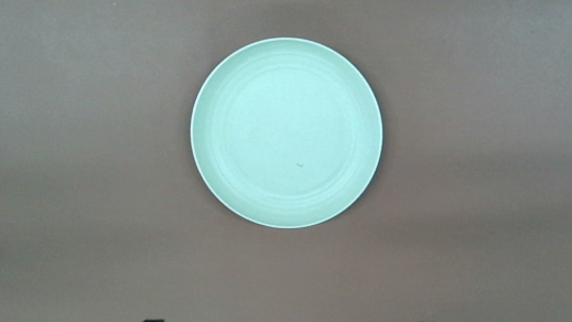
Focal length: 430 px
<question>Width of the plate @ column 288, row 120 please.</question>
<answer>Around 22.7 centimeters</answer>
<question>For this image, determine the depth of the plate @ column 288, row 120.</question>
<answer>Around 52.0 centimeters</answer>
